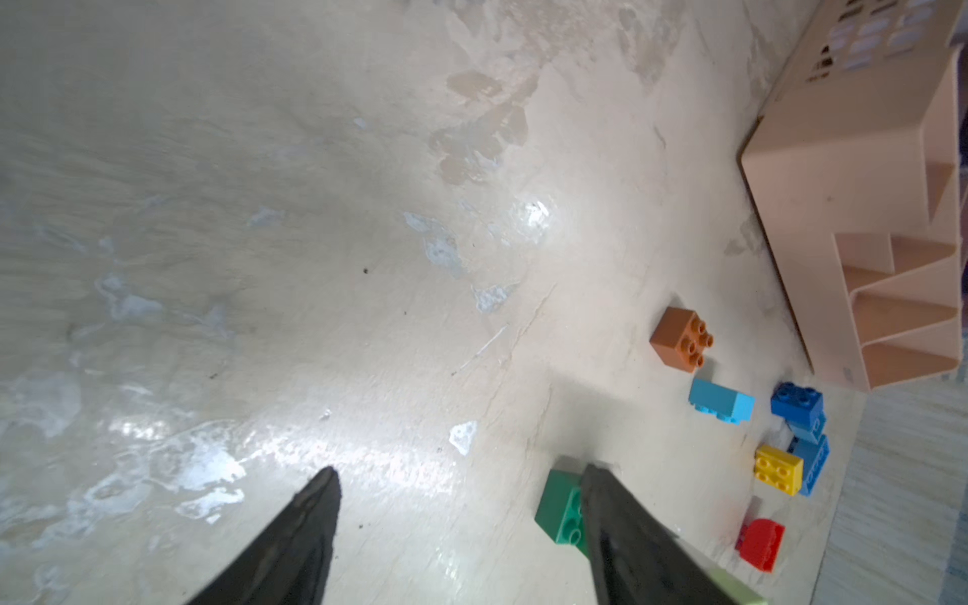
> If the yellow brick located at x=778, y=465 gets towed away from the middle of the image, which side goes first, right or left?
right
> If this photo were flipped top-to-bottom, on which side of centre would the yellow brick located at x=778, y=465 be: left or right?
right
